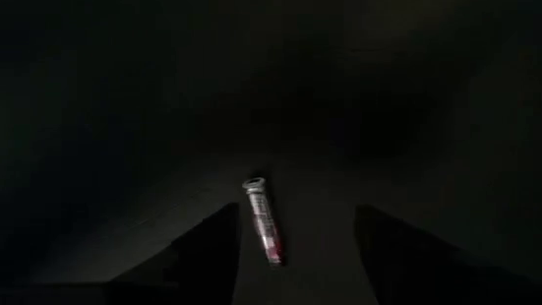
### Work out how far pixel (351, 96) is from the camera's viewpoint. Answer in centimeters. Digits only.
13.1

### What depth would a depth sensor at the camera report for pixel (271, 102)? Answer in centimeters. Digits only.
13.5

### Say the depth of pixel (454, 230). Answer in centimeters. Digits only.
14.3

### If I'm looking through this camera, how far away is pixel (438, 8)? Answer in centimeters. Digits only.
12.0

